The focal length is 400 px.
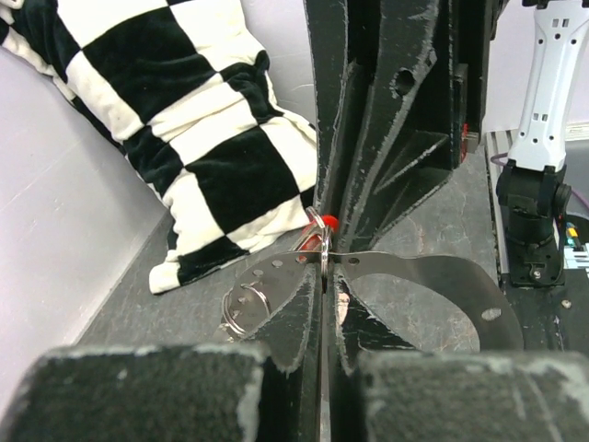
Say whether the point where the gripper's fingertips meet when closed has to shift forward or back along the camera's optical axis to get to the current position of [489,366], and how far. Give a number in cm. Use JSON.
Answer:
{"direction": "back", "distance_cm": 11.8}

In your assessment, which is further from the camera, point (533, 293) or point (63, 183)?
point (63, 183)

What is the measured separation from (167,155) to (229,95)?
15.4 centimetres

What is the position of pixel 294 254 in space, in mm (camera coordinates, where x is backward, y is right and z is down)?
(-143, 1, 12)

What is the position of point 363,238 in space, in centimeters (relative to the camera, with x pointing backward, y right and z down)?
(-16.3, 2.9, 0.7)

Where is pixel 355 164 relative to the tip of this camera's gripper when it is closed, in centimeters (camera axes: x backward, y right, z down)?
(-0.7, 1.3, -4.1)

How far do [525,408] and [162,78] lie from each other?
2.456ft

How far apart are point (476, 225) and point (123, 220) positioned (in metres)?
0.708

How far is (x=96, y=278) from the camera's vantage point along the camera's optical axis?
81.0cm

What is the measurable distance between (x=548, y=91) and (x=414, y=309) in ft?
1.093

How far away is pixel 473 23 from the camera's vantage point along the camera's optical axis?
0.490 ft

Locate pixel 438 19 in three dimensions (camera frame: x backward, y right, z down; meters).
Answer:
(-0.135, 0.051, -0.071)

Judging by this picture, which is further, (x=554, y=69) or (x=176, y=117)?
(x=176, y=117)

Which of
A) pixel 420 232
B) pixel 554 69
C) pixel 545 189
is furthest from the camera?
pixel 420 232

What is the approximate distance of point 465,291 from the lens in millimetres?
147

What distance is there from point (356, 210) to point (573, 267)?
0.535 m

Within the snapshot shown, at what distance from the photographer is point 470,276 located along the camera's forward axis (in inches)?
5.72

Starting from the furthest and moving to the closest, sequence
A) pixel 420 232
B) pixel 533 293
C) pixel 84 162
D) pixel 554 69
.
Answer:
pixel 84 162
pixel 420 232
pixel 533 293
pixel 554 69

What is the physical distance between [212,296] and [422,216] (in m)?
0.400

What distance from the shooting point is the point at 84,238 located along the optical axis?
0.795m

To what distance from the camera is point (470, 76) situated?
16.4cm

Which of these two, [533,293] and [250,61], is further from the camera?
[250,61]

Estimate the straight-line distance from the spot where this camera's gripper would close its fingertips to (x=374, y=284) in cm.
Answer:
49.6

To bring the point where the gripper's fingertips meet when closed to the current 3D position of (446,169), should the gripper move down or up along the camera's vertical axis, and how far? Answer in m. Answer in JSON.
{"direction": "up", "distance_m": 0.044}

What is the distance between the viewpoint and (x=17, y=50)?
688mm

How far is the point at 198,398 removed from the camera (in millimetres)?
32

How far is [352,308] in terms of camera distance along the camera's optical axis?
101 mm
